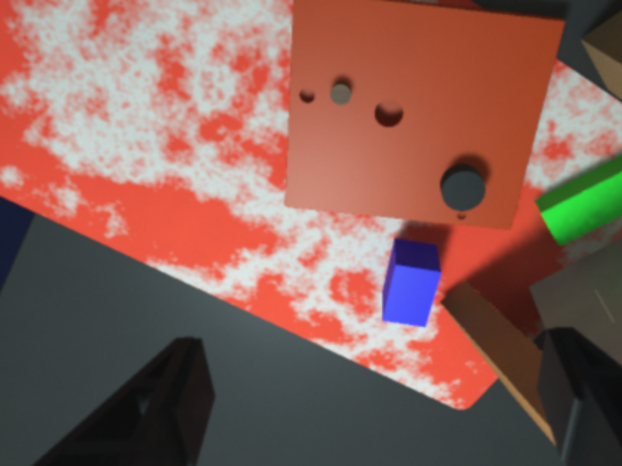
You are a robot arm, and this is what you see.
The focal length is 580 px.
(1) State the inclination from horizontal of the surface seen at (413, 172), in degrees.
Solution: 0
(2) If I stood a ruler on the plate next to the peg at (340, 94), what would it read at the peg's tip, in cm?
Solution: 0.7
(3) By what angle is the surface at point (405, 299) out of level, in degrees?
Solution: 0
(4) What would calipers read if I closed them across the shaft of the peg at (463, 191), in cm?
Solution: 3.5
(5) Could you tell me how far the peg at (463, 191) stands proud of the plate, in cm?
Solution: 1.6
